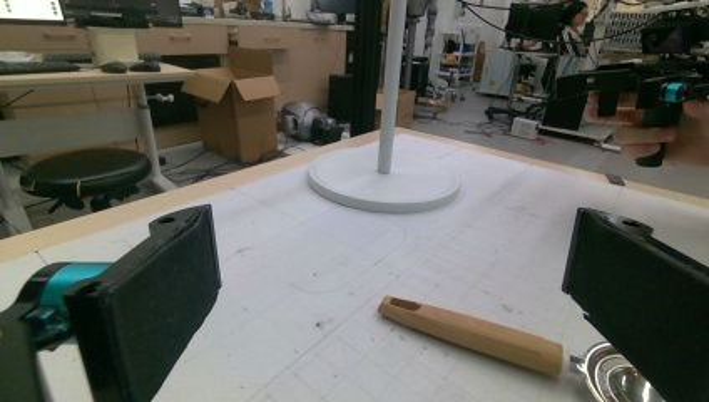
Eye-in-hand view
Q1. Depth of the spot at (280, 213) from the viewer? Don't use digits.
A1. sixteen inches

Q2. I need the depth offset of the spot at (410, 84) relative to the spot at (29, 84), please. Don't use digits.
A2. one hundred eight inches

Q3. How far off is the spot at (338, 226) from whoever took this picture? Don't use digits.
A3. fifteen inches

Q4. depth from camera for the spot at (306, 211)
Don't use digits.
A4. sixteen inches

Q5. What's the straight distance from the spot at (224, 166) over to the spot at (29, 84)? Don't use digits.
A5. forty-four inches

